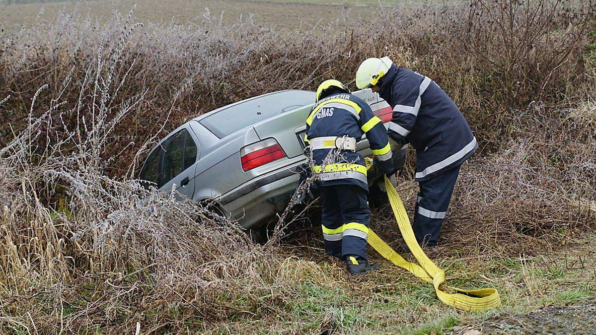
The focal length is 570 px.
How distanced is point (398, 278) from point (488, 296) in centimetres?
93

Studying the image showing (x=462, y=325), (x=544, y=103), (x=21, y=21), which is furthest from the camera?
(x=21, y=21)

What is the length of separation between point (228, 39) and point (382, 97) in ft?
23.4

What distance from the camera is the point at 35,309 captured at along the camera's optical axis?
158 inches

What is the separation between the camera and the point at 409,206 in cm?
607

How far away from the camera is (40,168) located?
15.7 feet

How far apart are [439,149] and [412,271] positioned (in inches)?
45.1

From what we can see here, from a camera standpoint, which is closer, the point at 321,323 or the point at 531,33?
the point at 321,323

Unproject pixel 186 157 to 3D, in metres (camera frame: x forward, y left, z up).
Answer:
(5.57, 1.10, 0.10)

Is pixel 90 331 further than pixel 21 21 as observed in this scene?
No

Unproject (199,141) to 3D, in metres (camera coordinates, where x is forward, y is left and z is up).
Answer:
(5.43, 0.94, 0.25)

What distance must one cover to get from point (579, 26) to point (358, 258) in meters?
6.79

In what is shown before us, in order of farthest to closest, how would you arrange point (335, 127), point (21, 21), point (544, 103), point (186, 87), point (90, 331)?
point (21, 21) → point (186, 87) → point (544, 103) → point (335, 127) → point (90, 331)

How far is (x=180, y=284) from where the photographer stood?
3.89 meters

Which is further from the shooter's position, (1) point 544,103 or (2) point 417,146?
(1) point 544,103

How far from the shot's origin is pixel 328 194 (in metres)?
4.86

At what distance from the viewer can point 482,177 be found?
615 cm

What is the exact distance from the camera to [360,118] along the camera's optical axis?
187 inches

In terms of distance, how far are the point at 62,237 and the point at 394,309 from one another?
2701 millimetres

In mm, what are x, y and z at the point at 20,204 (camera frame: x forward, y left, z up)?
(4637, 2269, -300)

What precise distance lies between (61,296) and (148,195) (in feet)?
3.70

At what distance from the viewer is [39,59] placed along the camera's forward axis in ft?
32.1

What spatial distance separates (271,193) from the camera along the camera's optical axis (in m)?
4.79
